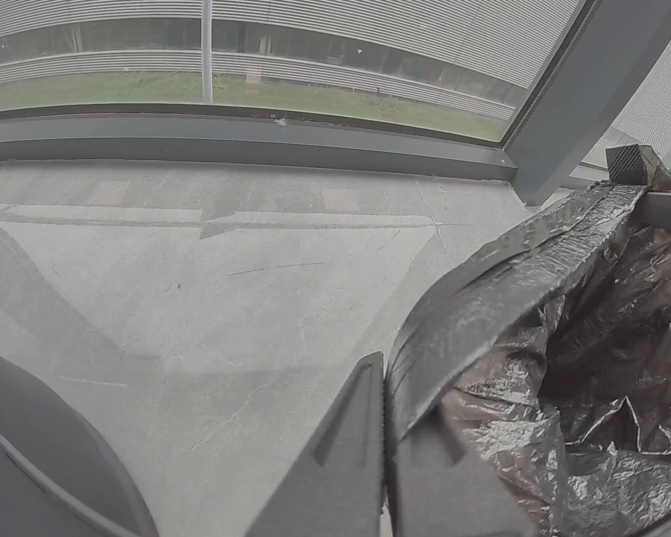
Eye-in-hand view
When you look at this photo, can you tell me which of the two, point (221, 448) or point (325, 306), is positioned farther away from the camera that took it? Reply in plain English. It's point (325, 306).
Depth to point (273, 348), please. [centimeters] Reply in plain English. That's 31.8 cm.
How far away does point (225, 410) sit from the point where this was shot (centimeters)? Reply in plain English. I'd estimate 27.6 cm.
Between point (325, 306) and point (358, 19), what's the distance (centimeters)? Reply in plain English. 41.7 cm or so.
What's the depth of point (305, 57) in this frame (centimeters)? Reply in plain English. 37.5 cm.
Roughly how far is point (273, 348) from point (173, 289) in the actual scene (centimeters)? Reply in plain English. roughly 13.7 cm
